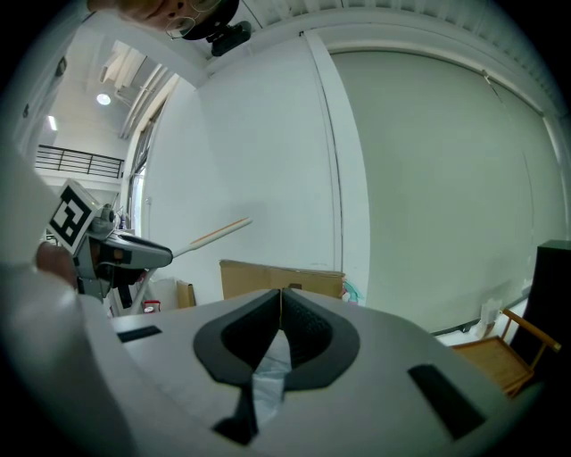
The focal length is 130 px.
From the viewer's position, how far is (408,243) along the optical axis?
509 mm

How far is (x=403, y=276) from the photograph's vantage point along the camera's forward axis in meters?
0.51

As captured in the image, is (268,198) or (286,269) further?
(268,198)

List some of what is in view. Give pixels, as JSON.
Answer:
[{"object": "squeegee", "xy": [219, 233]}]

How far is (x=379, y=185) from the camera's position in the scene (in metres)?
0.55

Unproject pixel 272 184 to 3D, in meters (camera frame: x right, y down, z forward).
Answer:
(-0.057, -0.182, 0.567)

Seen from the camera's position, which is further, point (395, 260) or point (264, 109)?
point (264, 109)

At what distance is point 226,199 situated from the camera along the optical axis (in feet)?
2.18

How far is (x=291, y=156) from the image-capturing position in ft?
1.76

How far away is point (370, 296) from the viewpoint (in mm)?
571

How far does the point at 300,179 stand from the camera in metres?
0.52

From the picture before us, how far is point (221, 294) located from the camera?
68.6 centimetres

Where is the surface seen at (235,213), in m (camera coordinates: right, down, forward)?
(-0.244, -0.061, 0.638)

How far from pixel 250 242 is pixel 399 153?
33.80 inches

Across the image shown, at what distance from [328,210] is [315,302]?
0.44 m

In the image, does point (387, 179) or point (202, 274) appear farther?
point (202, 274)

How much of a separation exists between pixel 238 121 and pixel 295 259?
2.681 feet

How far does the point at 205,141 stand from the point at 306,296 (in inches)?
42.30
